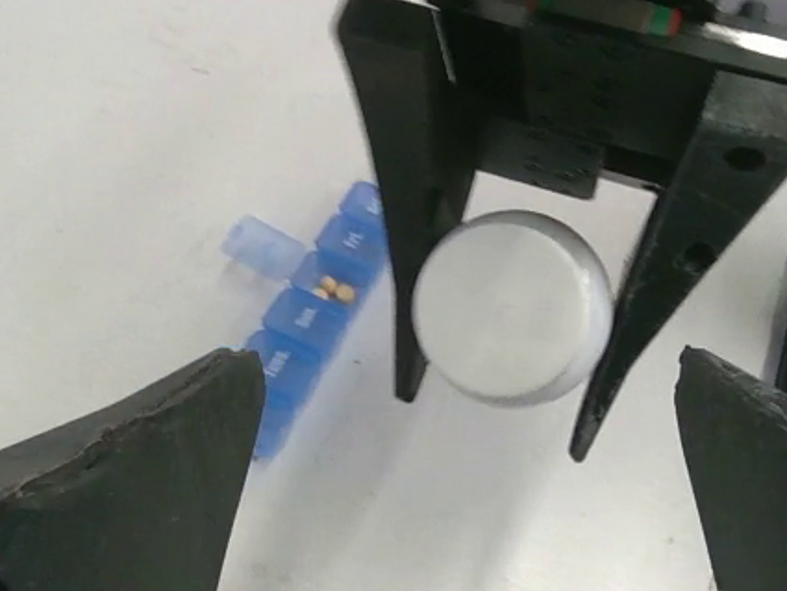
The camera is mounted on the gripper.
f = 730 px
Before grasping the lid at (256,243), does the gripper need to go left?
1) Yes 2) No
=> 1
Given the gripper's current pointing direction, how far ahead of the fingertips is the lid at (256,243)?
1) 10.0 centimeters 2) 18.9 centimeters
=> 2
